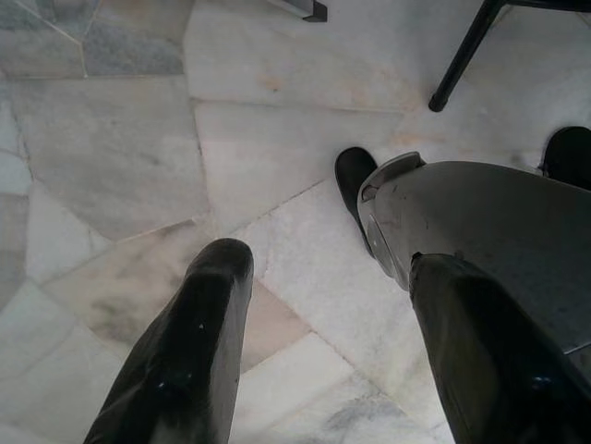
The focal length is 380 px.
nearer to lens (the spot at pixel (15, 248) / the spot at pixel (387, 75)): The spot at pixel (387, 75).
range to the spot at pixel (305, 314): 68.3 centimetres.
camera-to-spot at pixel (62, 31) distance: 62.1 centimetres.
